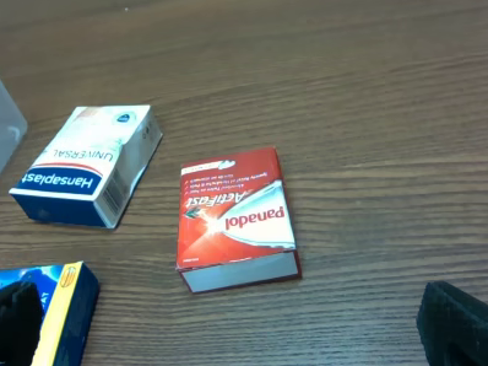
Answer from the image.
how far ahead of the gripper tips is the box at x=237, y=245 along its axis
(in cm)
I'd say 11.9 centimeters.
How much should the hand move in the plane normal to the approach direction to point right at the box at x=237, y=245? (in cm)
It's 0.7 centimeters right and 7.1 centimeters down.
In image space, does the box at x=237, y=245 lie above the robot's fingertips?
Yes.
